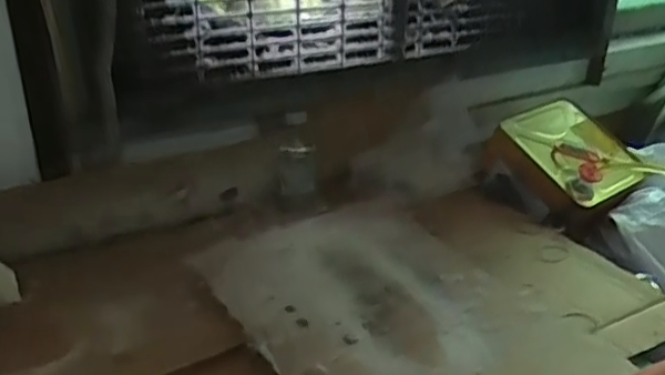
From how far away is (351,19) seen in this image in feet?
3.76

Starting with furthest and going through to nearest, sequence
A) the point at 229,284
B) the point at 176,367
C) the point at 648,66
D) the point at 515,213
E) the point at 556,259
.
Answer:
the point at 648,66 → the point at 515,213 → the point at 556,259 → the point at 229,284 → the point at 176,367

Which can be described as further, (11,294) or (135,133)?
(135,133)

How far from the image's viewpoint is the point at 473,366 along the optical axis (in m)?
0.79

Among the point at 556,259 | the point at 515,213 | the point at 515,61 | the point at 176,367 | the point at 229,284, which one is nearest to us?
the point at 176,367

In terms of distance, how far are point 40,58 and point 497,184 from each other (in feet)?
2.53

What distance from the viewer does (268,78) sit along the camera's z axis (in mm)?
1126

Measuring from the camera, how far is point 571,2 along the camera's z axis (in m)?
1.38

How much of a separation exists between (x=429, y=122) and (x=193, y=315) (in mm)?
647

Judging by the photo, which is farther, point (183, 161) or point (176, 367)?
point (183, 161)

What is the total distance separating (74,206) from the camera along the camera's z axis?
3.230ft

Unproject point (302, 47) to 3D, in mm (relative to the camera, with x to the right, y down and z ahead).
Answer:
(-51, -236, 1123)

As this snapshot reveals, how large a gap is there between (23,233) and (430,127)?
2.451ft

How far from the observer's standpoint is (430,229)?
1.04 meters

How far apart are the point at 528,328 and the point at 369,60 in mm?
578

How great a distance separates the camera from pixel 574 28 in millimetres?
1418

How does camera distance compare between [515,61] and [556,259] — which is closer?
[556,259]

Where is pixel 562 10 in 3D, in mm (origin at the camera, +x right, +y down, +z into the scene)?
(484, -372, 1379)

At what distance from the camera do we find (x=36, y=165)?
1.07 m

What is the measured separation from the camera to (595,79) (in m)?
1.59

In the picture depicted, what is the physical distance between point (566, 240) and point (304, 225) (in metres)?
0.43

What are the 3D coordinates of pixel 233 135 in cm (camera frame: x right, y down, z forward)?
(-18.1, -9.4, 122.0)

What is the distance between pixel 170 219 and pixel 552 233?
2.065ft
